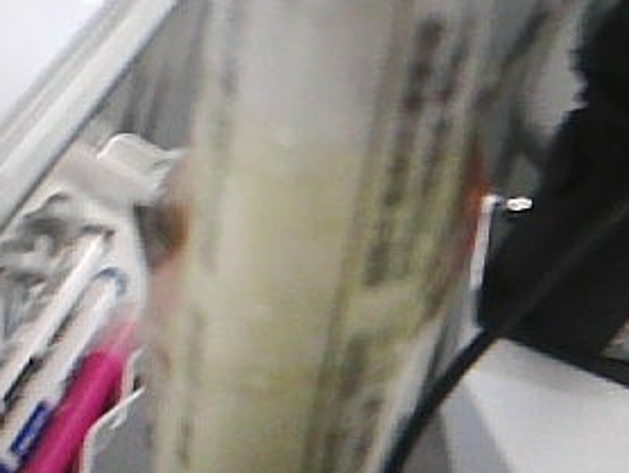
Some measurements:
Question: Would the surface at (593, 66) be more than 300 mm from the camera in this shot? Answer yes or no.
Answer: yes

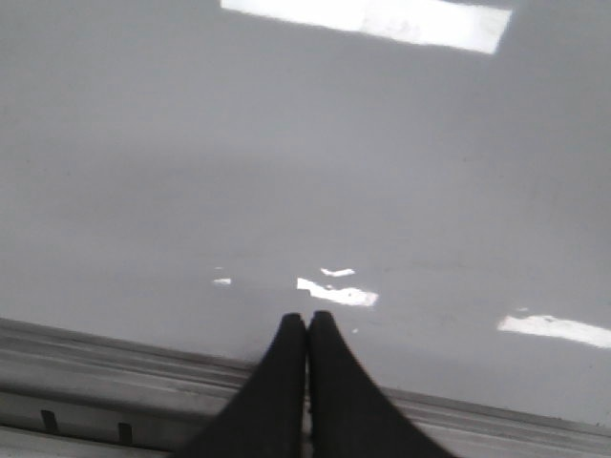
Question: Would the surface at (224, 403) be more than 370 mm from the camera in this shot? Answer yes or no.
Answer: no

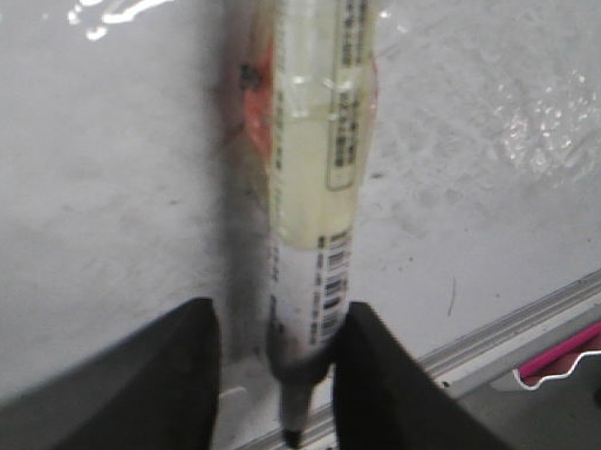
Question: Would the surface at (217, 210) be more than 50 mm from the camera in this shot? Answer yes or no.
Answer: yes

